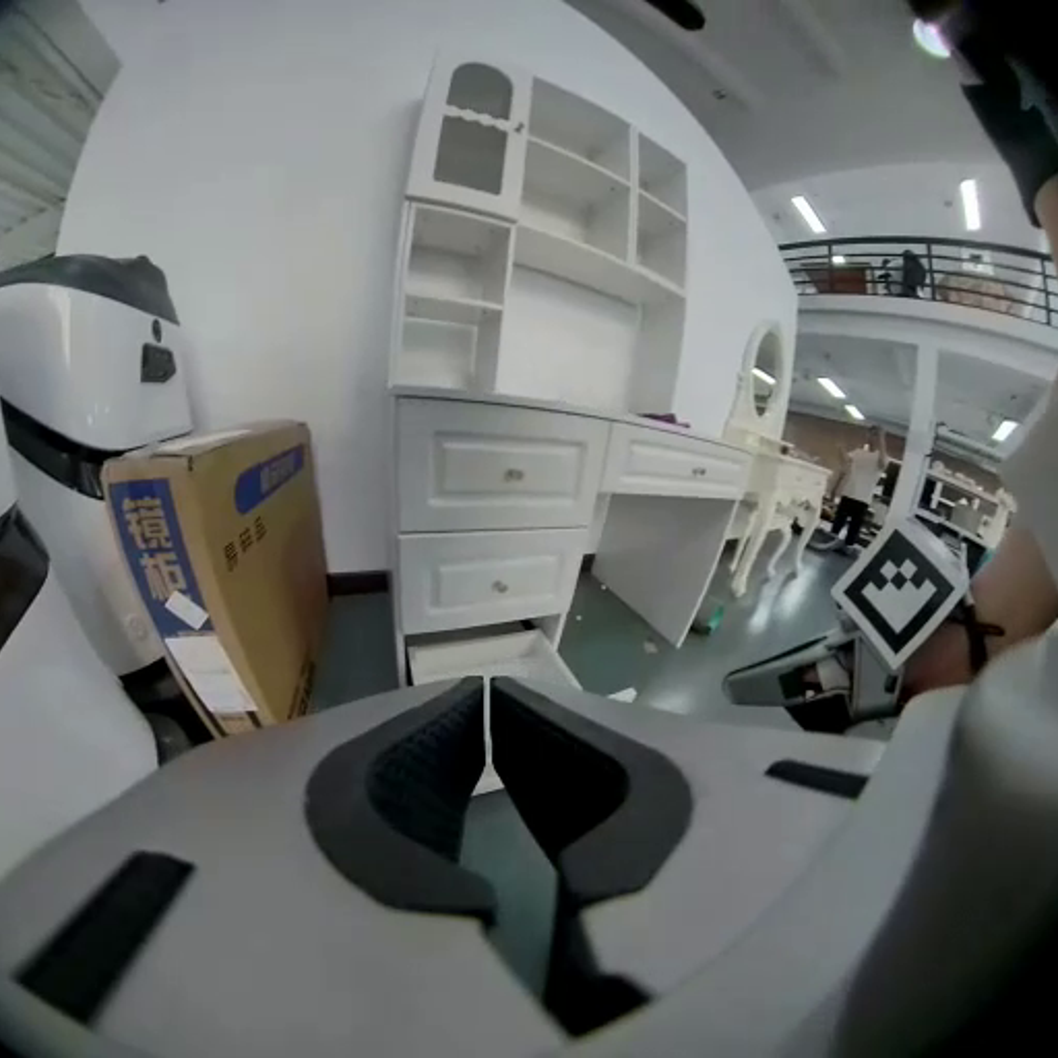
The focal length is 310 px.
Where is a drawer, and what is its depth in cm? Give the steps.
Location: (472, 463)
Edges: (503, 408), (503, 527)
Apparent span = 527 - 408 = 119 px
Real span ≈ 20.4 cm
Depth = focal length × real span / apparent span = 310 × 20.4 / 119 = 53.1 cm
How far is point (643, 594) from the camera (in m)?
1.206
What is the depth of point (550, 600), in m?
0.670
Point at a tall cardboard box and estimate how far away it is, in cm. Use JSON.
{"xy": [215, 515], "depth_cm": 36.0}
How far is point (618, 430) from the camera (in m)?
0.561
